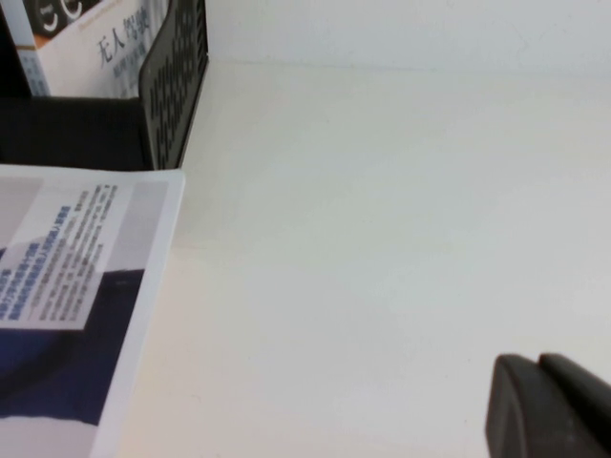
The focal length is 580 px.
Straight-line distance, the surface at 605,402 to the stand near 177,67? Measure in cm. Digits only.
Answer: 37
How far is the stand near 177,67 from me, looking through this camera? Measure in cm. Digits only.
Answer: 41
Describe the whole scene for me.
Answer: A mostly bare white tabletop fills the view, with a black holder at the upper left containing something printed with Chinese characters. In front of it lies a flat printed item in grey, white and dark blue, partly cut off by the left edge. A dark part of the gripper shows at the lower right.
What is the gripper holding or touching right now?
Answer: Nothing visible
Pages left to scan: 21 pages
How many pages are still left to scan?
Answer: There are 21 pages left to scan.
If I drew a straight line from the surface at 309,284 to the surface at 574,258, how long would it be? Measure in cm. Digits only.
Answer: 17
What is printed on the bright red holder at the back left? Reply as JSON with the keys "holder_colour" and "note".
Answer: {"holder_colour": "black", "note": "The holder at the back left is black, not red, and no print can be seen on it."}
